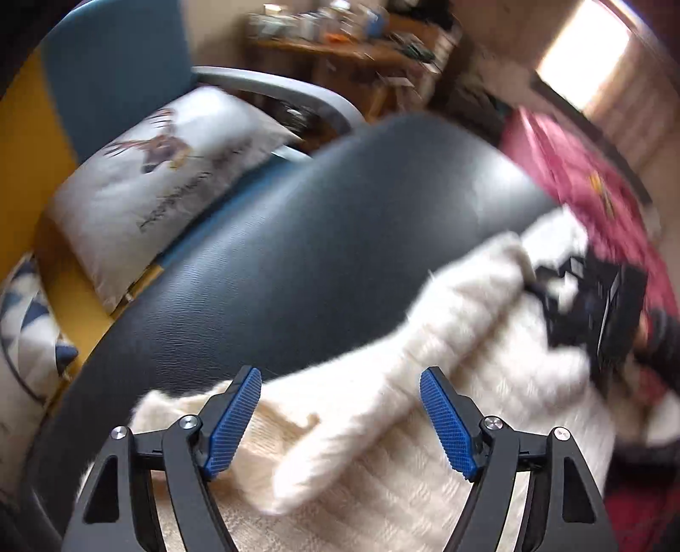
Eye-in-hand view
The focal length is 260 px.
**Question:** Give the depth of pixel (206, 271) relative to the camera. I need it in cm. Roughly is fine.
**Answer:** 20cm

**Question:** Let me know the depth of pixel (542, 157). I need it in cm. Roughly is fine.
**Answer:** 77cm

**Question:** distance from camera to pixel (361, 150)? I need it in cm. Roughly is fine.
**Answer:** 31cm

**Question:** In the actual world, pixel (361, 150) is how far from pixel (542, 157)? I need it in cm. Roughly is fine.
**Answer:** 108cm

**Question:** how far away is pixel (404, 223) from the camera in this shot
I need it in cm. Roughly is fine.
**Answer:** 26cm

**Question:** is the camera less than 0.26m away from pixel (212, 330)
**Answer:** Yep

